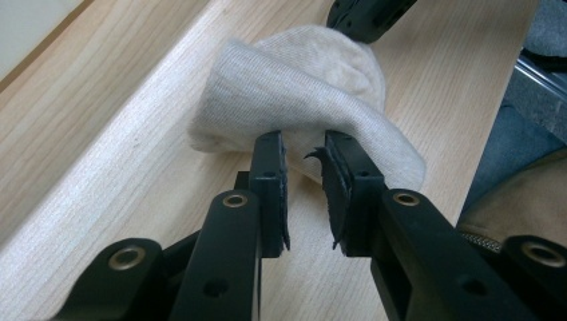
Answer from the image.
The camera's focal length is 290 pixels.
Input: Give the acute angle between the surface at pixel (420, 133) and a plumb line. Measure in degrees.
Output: 90
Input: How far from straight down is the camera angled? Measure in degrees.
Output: 17
